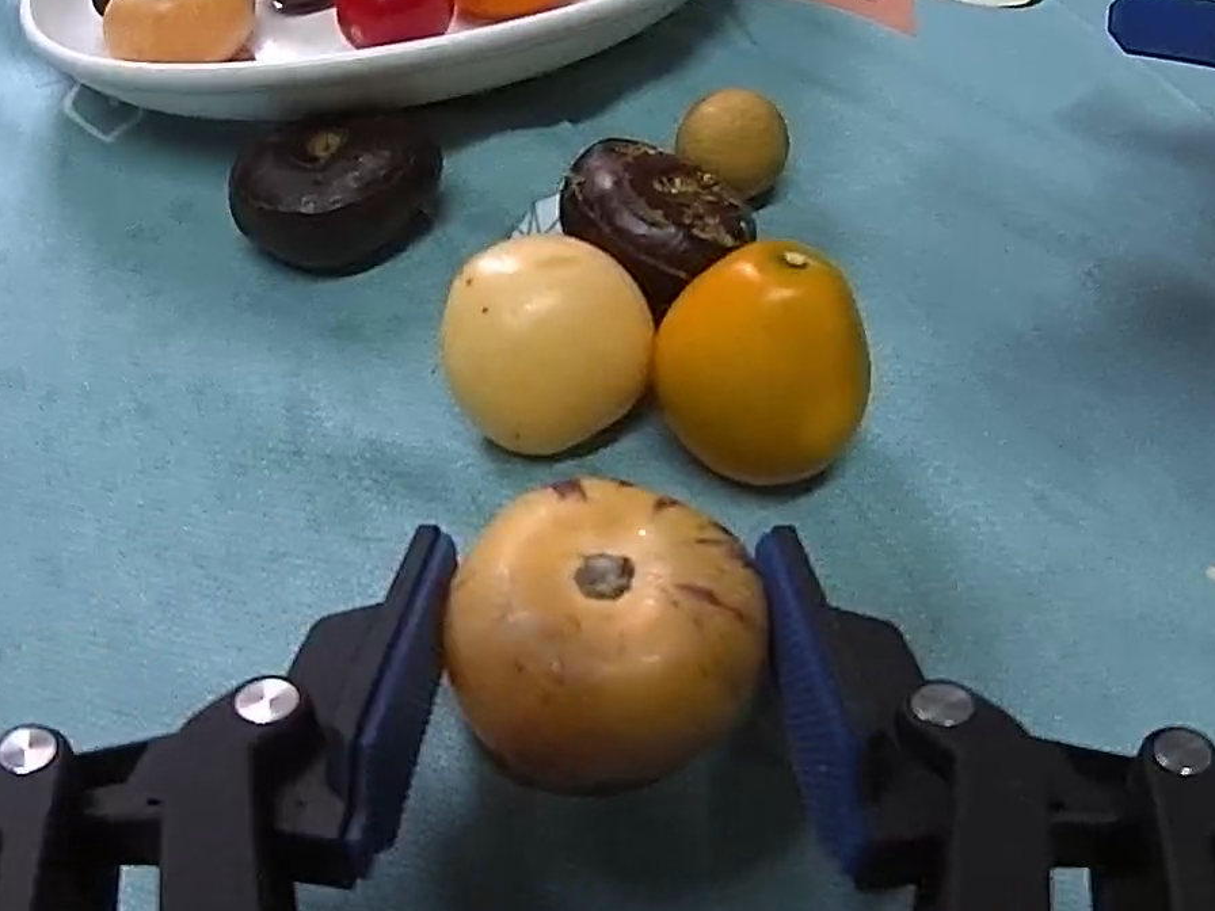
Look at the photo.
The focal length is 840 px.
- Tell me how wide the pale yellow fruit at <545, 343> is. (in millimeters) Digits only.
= 37
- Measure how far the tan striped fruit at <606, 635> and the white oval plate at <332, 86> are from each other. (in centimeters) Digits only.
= 13.8
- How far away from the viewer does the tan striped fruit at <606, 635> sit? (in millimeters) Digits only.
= 98
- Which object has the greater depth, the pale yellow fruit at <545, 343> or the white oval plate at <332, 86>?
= white oval plate
